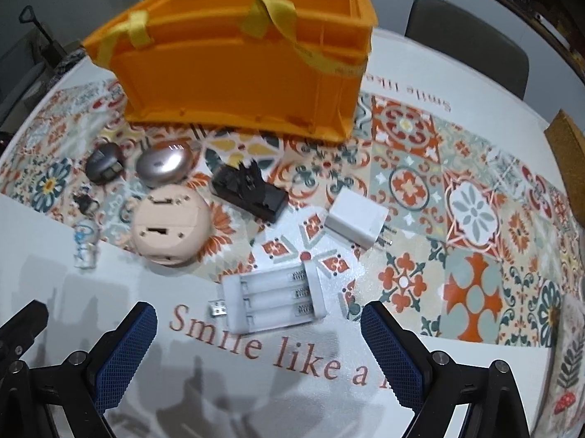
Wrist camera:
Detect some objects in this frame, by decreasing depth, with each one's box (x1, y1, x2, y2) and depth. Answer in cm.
- black computer mouse: [85, 142, 124, 185]; 24.4 cm
- silver computer mouse: [135, 141, 194, 188]; 23.0 cm
- small keychain: [73, 191, 100, 269]; 21.6 cm
- white power adapter: [324, 188, 389, 249]; 19.8 cm
- white power adapter: [209, 261, 327, 334]; 19.6 cm
- beige round device: [132, 184, 211, 265]; 19.5 cm

